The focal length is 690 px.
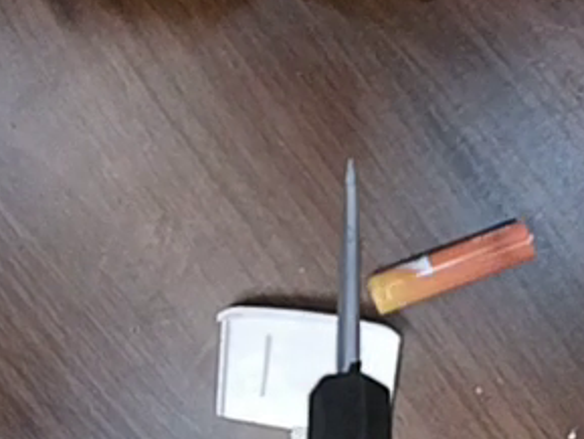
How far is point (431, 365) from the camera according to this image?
179 mm

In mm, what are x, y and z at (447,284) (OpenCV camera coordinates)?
(40, 17, 175)

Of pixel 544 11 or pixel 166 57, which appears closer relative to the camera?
pixel 544 11

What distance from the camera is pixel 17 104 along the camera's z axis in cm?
19.7

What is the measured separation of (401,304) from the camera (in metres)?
0.177

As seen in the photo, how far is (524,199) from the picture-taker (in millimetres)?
172

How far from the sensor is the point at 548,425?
6.87 inches

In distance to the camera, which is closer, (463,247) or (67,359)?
(463,247)

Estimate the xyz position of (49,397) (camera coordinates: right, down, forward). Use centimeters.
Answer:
(-7.7, 5.5, 20.3)

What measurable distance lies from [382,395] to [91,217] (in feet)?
0.399

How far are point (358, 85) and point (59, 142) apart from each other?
8.8 cm

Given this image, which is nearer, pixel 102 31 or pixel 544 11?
pixel 544 11

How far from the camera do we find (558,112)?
0.168m

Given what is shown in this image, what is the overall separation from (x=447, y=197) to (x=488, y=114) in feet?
0.079

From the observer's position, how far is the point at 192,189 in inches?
7.40

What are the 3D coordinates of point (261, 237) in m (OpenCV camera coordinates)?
(-0.008, 0.005, 0.186)

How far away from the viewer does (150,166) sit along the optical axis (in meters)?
0.190

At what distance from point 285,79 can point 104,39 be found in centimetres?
5.6

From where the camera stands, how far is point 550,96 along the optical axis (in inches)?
6.62

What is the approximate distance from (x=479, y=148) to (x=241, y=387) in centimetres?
9.2
